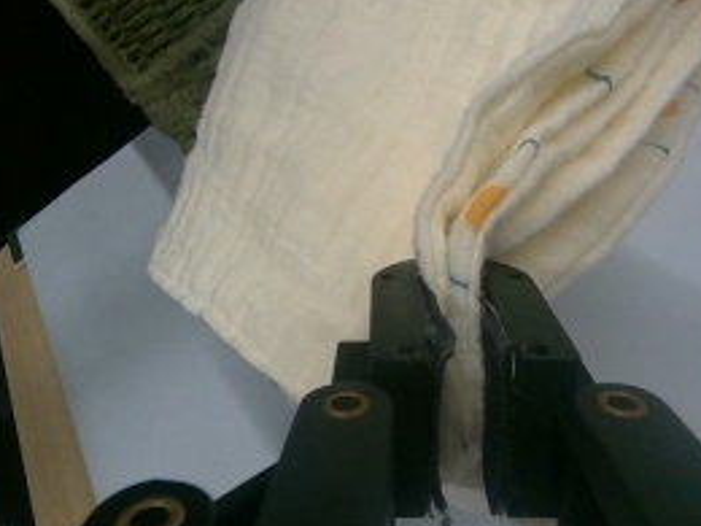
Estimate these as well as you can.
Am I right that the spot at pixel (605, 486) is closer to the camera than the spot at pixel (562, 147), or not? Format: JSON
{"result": true}
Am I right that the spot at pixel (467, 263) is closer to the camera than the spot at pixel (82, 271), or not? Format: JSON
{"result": true}
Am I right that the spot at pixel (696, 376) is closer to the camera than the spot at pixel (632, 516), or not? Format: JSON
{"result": false}
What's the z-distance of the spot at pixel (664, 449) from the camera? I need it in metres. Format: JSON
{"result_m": 0.060}
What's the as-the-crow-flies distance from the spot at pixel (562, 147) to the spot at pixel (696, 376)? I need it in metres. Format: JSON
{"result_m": 0.139}
